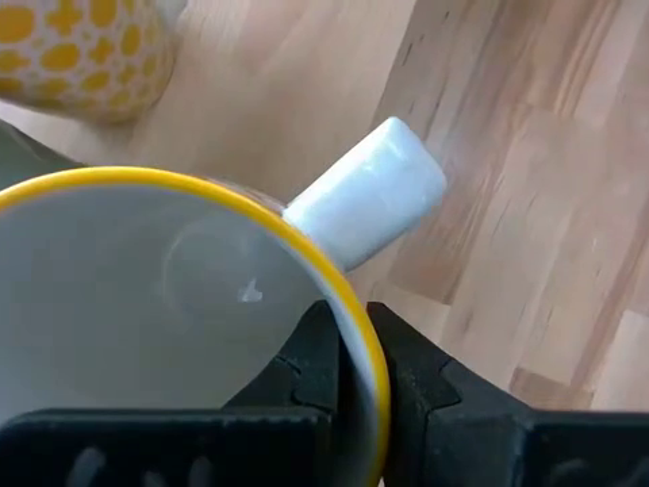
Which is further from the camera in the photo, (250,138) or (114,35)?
(250,138)

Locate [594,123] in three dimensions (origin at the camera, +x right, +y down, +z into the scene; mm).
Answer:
(148, -66, 241)

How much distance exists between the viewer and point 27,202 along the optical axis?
0.084 m

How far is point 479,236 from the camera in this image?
24.2 centimetres

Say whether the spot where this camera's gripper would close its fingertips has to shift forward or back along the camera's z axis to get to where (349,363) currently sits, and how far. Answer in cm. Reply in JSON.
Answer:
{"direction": "back", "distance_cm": 2.8}

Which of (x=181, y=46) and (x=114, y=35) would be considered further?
(x=181, y=46)

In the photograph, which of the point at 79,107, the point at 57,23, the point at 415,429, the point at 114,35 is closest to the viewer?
the point at 415,429

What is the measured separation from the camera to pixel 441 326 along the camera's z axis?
0.241m

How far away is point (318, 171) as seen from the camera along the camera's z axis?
200 millimetres

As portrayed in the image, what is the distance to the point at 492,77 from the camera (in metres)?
0.244

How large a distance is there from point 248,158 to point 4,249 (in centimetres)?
12.1

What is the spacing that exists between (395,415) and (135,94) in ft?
0.554

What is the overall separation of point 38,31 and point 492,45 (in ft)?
0.721

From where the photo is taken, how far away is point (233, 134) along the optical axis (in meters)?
0.201

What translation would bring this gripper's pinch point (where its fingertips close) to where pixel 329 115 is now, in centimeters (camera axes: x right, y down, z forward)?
(-0.6, -7.8, 9.0)

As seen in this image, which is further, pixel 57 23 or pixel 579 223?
pixel 579 223

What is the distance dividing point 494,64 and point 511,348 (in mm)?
157

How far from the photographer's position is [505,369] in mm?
240

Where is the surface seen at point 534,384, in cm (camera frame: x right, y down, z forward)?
(11.5, 7.7, 23.9)

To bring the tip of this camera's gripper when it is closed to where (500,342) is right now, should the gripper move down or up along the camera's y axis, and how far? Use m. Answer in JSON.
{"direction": "down", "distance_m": 0.034}

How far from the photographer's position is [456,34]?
0.245 metres

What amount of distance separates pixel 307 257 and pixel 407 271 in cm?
17.2

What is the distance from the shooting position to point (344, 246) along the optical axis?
3.83 inches

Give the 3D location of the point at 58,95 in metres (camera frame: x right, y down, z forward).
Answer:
(-0.092, -0.051, 0.149)

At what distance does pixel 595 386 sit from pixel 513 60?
184 mm

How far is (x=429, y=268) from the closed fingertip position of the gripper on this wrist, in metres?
0.142

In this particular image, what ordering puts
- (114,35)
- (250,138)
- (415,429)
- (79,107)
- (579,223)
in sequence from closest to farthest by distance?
(415,429), (114,35), (79,107), (250,138), (579,223)
